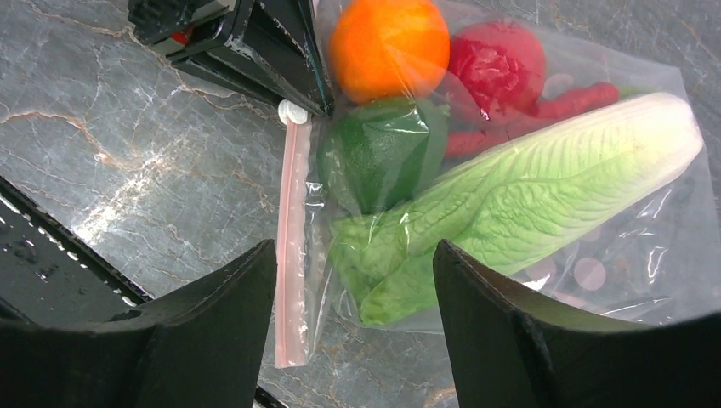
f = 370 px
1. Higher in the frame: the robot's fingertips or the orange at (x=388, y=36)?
The orange at (x=388, y=36)
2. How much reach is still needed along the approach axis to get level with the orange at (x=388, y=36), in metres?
0.118 metres
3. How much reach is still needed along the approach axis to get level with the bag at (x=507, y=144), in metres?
0.092 metres
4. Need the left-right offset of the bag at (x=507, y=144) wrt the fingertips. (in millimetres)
Right by 94 millimetres
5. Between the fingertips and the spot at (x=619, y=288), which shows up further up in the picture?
The fingertips
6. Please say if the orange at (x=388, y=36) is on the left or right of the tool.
Right
